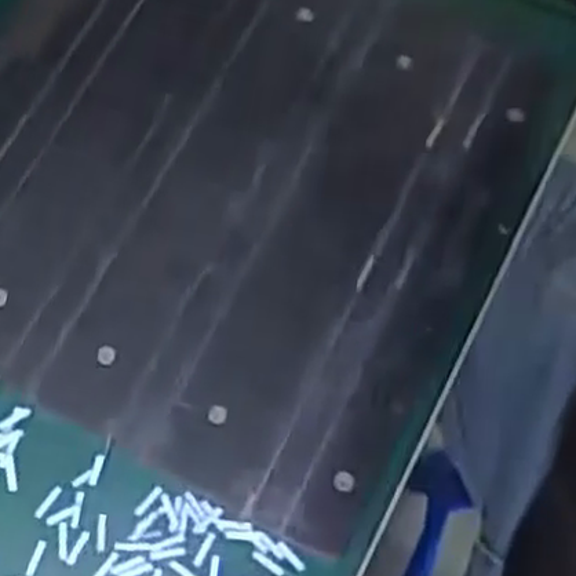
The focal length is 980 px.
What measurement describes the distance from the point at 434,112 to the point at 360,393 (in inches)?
5.60

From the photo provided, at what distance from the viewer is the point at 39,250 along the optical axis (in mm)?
415

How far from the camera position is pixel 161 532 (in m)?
0.404

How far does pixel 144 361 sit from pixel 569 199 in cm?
36.2

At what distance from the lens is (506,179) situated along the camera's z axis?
458 mm

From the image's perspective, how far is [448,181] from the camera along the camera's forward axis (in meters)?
0.448

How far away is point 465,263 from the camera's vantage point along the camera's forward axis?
0.446 metres

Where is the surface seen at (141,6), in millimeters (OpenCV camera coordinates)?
(-69, -133, 451)

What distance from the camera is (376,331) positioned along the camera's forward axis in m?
0.425

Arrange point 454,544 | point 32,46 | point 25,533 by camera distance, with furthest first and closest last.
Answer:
point 454,544
point 32,46
point 25,533

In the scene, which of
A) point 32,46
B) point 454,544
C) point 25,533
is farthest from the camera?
point 454,544

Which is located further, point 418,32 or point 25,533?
point 418,32

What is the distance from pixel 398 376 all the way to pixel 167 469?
104 mm

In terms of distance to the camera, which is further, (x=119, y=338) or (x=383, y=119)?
(x=383, y=119)

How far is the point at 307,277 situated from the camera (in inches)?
16.68

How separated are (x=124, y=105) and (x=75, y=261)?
0.250 feet

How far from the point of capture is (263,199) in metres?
0.436

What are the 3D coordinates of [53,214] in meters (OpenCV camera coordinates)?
(-0.101, -0.032, 0.416)

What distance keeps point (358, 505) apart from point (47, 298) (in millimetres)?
156

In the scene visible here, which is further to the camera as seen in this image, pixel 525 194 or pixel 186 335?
pixel 525 194

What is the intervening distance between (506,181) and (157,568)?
0.762 feet

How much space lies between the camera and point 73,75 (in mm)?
442

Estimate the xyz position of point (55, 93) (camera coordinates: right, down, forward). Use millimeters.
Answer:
(-107, -90, 441)
